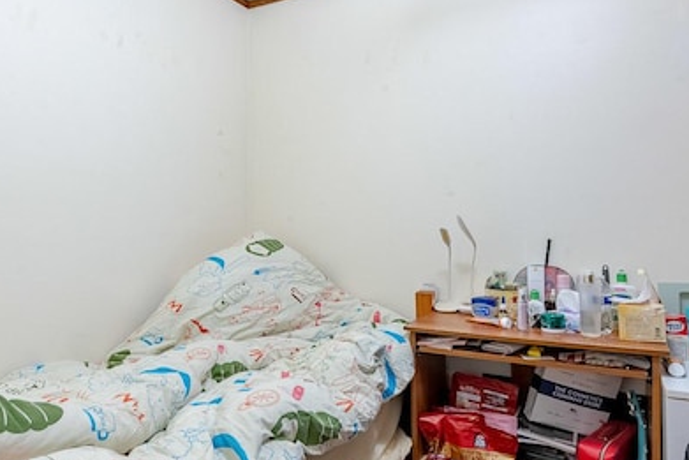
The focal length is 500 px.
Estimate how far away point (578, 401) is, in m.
1.708
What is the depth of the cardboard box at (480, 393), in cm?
193.4
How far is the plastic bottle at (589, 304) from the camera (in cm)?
168.3
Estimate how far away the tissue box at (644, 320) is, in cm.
154.7
